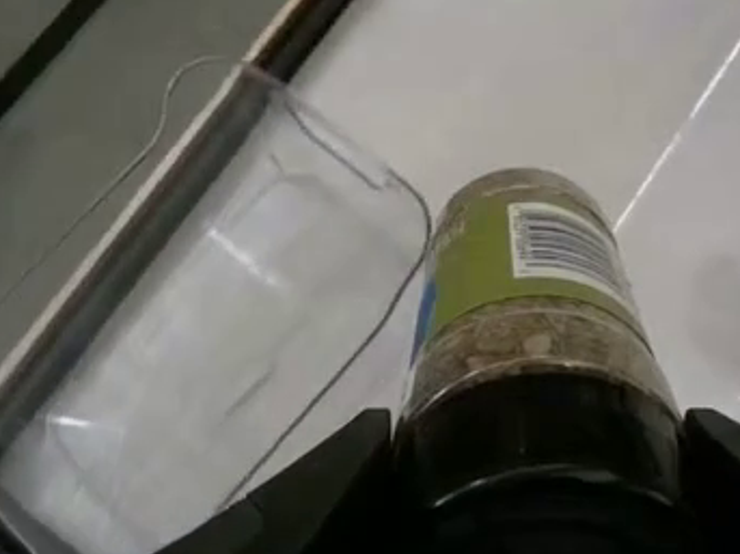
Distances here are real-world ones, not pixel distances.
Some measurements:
How distant is the spot at pixel (x=354, y=33) from the spot at pixel (x=251, y=324)? Roughly is fine. Reply in plain English. -> Somewhere around 211 mm.
Let me check the distance from the spot at pixel (x=242, y=363) to the spot at pixel (x=102, y=369). Roughly is fine. Reply in plain English. -> Just about 90 mm.
Please report the distance between the lens and the spot at pixel (x=102, y=369). Roughly is fine. Reply in plain English. -> Estimated at 460 mm.
Is the spot at pixel (x=251, y=324) nearer than 800 mm to the camera or not? -> yes
Find the distance between the spot at pixel (x=111, y=432) and the camera. Roughly is fine. Reply in plain English. -> 446 mm, roughly.
Is the spot at pixel (x=385, y=104) at a shallower depth than the spot at pixel (x=611, y=345)? -> no
What depth does the camera see the spot at pixel (x=242, y=363) at? Roughly is fine. Reply in plain English. -> Around 441 mm.
What's the distance from my viewpoint to the spot at pixel (x=354, y=33)? Roughly is fine. Reply in plain English. -> I'd say 494 mm.
